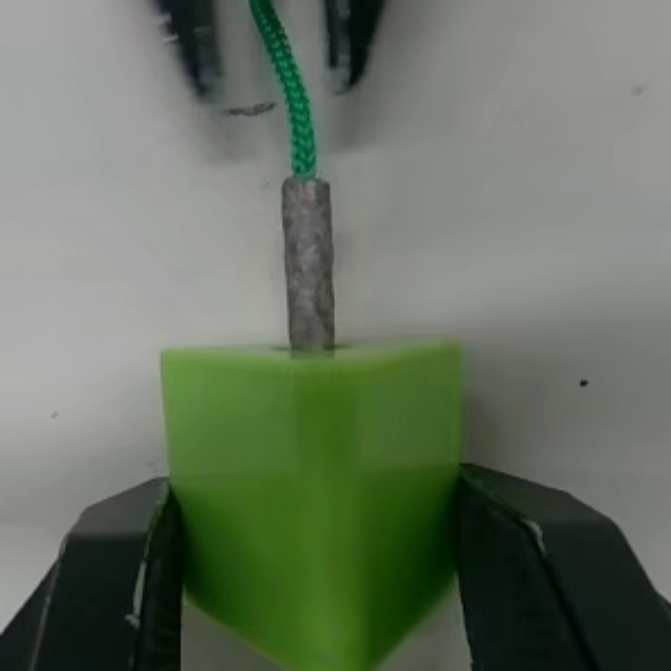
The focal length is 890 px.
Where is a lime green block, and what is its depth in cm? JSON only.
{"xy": [315, 500], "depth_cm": 8.0}
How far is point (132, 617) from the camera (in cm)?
6.8
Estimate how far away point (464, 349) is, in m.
0.097
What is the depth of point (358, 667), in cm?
8.3
